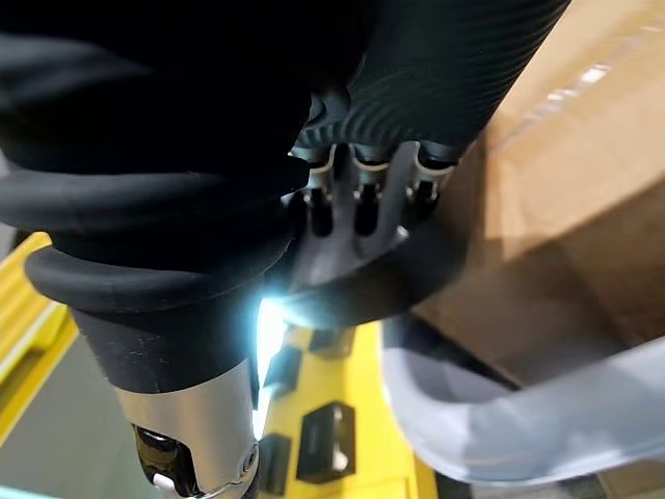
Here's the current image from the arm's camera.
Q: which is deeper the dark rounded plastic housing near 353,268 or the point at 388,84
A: The dark rounded plastic housing near 353,268
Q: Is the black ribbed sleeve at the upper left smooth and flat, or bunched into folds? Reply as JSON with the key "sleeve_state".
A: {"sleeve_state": "bunched into folds"}
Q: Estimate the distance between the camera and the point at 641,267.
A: About 15.9 centimeters
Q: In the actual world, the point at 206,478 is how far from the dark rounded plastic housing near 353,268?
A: About 8.8 centimeters
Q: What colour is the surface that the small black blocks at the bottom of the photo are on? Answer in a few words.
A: A yellow surface
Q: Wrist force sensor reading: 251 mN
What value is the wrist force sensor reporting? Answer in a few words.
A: 251 mN
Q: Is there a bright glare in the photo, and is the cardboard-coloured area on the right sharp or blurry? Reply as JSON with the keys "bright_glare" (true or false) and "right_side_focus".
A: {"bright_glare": true, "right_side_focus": "blurry"}
